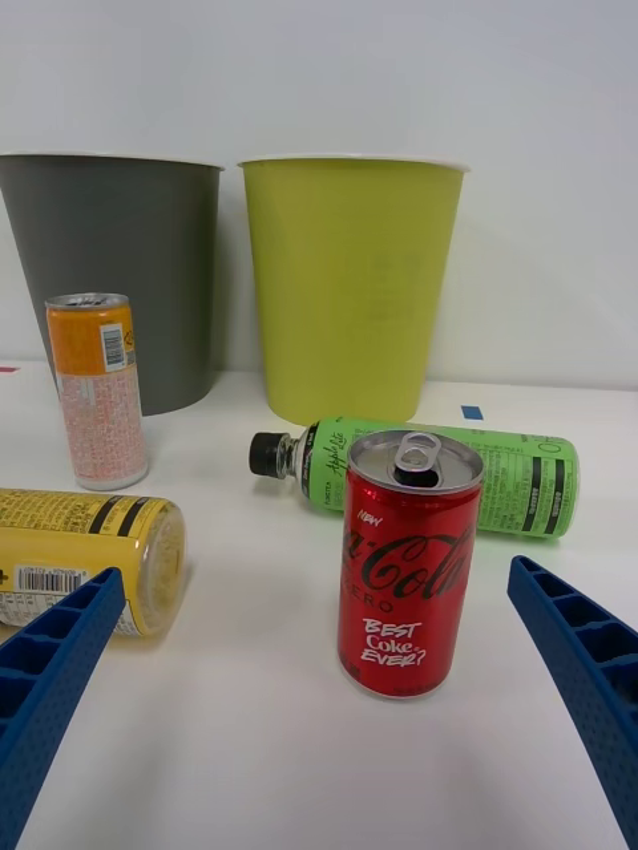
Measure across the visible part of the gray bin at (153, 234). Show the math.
Physical span ≈ 16.7 cm
Opposite edges: (27, 281), (212, 288)
Apparent span = √((212 − 27)² + (288 − 281)²) = 185 px
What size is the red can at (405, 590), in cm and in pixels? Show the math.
Physical span ≈ 11.1 cm
Opposite edges: (397, 697), (417, 432)
Apparent span = √((417 − 397)² + (697 − 432)²) = 266 px
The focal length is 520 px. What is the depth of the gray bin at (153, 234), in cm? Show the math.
Depth = focal length × physical span / apparent span = 520 × 16.7 / 185 = 46.9 cm
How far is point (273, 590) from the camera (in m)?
0.284
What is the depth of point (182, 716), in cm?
21.3
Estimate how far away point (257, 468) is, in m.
0.356
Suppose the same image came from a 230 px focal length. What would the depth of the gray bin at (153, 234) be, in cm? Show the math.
Depth = focal length × physical span / apparent span = 230 × 16.7 / 185 = 20.8 cm
